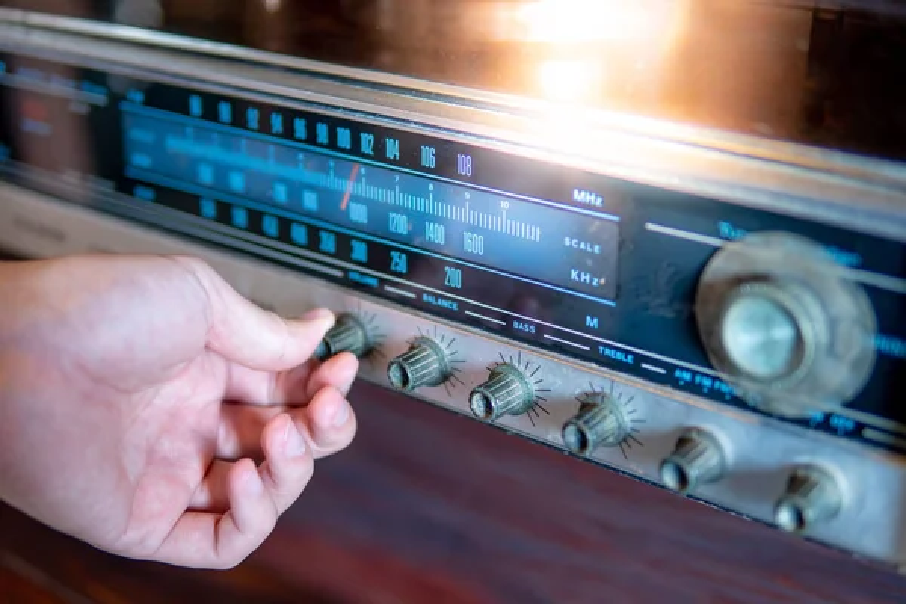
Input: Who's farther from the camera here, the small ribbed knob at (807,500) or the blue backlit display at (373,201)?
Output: The blue backlit display
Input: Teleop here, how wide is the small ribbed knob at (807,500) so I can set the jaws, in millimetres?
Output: 15 mm
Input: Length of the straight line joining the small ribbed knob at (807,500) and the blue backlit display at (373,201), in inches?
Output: 6 in
